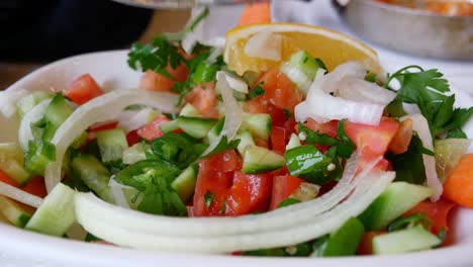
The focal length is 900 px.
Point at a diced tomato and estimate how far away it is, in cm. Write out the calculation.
Position in the image: (372, 135)
Endpoints: (347, 135), (395, 132)
Apparent size = sqrt((395 - 347)**2 + (135 - 132)**2) = 48 px
Real size ~ 1.5 cm
Distance = focal length * real size / apparent size = 900 * 1.5 / 48 = 28.1 cm
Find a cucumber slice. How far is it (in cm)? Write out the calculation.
Position in the image: (393, 204)
Endpoints: (363, 223), (424, 186)
Apparent size = sqrt((424 - 363)**2 + (223 - 186)**2) = 71 px
Real size ~ 2.1 cm
Distance = focal length * real size / apparent size = 900 * 2.1 / 71 = 26.6 cm
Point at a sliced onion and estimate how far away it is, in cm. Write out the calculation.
Position in the image: (247, 239)
Endpoints: (92, 233), (392, 178)
Apparent size = sqrt((392 - 92)**2 + (233 - 178)**2) = 305 px
Real size ~ 8.7 cm
Distance = focal length * real size / apparent size = 900 * 8.7 / 305 = 25.7 cm
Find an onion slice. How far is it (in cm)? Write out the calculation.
Position in the image: (101, 114)
Endpoints: (45, 170), (172, 94)
Apparent size = sqrt((172 - 45)**2 + (170 - 94)**2) = 148 px
Real size ~ 5.4 cm
Distance = focal length * real size / apparent size = 900 * 5.4 / 148 = 32.8 cm
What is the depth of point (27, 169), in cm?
29.7
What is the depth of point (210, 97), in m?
0.330
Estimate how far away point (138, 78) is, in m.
0.379
